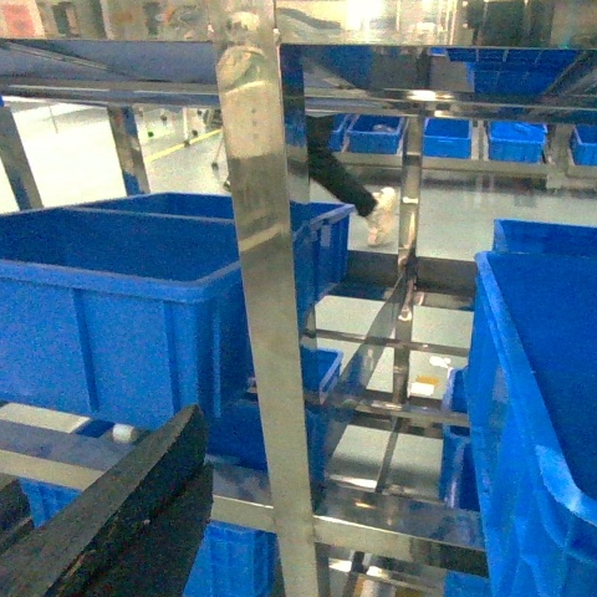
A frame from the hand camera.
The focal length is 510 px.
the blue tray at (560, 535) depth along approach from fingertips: 8.0 centimeters.
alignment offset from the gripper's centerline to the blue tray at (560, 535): Right 8.3 centimeters, then down 15.0 centimeters.
